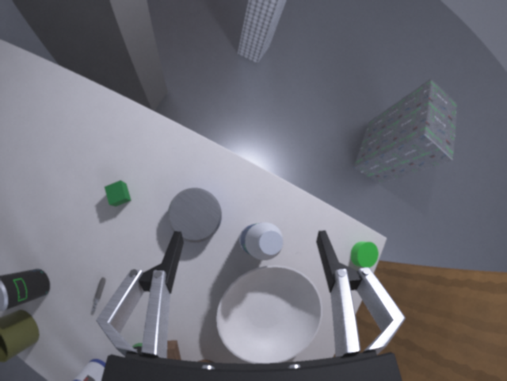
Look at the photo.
The axial distance from the jaws to the can at (x=23, y=287) is 2 cm.
Right now, the block at (x=117, y=193) is 30 cm from the gripper tips.
To reach the point at (x=195, y=215), the hand has to go left.
